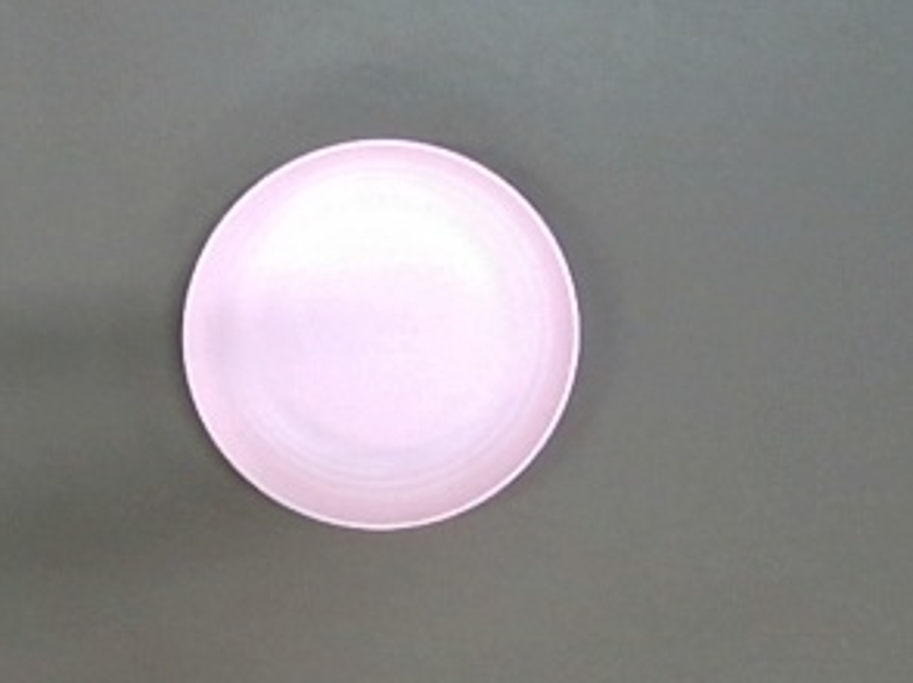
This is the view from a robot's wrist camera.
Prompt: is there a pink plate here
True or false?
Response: True.

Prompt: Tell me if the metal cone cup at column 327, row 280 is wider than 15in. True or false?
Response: Not in frame.

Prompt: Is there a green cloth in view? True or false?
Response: False.

